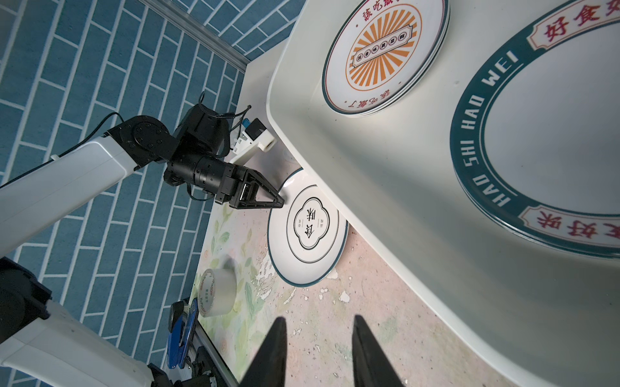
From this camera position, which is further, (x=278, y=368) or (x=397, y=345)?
(x=397, y=345)

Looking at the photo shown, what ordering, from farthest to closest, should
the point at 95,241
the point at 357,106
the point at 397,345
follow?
the point at 95,241 > the point at 357,106 > the point at 397,345

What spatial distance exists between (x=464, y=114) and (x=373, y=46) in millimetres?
177

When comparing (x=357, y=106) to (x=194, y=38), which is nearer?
(x=357, y=106)

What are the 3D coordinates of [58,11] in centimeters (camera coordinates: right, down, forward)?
(-52.6, -36.7, 45.0)

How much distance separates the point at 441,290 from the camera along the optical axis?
14.9 centimetres

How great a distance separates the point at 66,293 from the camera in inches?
19.68

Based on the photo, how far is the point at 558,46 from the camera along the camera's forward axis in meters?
0.18

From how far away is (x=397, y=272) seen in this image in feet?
0.53

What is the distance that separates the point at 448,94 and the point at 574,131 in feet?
0.36

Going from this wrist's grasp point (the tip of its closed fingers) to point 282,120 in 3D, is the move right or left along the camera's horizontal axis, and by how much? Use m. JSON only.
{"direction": "left", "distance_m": 0.049}

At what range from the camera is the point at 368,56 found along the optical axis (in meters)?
0.31

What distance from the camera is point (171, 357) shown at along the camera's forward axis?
537mm

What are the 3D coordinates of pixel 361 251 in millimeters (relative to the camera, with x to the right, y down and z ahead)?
(60, 60, 287)

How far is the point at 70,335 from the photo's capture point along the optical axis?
0.28m

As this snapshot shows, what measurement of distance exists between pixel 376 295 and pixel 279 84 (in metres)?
0.32

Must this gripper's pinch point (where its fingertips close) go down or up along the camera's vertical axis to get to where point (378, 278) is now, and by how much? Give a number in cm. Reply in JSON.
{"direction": "down", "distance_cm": 3.5}

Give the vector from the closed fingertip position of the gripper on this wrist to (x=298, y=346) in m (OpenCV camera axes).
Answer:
(-0.024, 0.152, 0.233)

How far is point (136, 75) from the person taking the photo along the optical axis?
54.4 cm

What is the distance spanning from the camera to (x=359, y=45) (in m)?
0.33

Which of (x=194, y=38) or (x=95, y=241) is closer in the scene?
(x=95, y=241)

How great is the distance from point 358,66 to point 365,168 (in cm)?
14.7

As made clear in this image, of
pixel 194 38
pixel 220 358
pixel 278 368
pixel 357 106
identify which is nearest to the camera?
pixel 278 368

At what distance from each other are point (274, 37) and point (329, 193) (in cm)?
56.5

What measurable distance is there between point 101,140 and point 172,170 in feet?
0.32

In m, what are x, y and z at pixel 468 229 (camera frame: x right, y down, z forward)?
(0.148, 0.024, 0.210)

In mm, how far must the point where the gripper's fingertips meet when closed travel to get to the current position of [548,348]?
136
